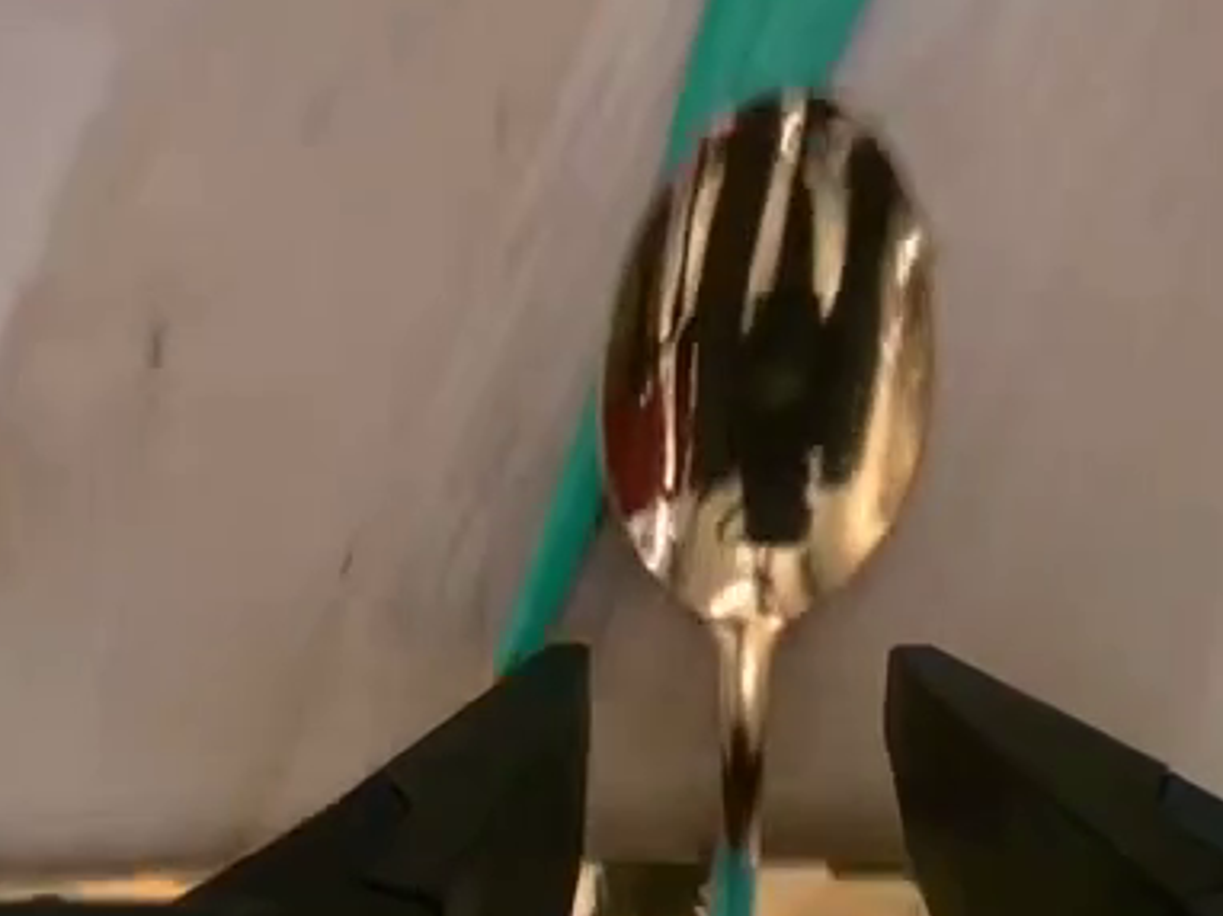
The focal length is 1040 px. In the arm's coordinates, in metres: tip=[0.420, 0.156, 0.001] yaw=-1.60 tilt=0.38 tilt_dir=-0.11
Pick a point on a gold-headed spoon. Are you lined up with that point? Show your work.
Gold-headed spoon: at (766, 366)
Going straight down, the gripper lands at: (748, 697)
Error right in the picture ≈ 0.000 m
Error up in the picture ≈ 0.033 m
Picture right, in the arm's axes = (cos(yaw), sin(yaw)) = (cos(-1.60), sin(-1.60)) = (-0.029, -1.000)
Picture up, in the arm's axes = (-sin(yaw), cos(yaw)) = (1.000, -0.029)
Move = error right × picture right + error up × picture up = 0.000 × (-0.029, -1.000) + 0.033 × (1.000, -0.029) = (0.033, -0.001) m
Target = tip + move = (0.420, 0.156) + (0.033, -0.001) = (0.453, 0.155) m
Distance to move = √(0.033² + (-0.001)²) = 0.033 m
Lined up (within 0.02 m)? 0.033 ≥ 0.02, so no
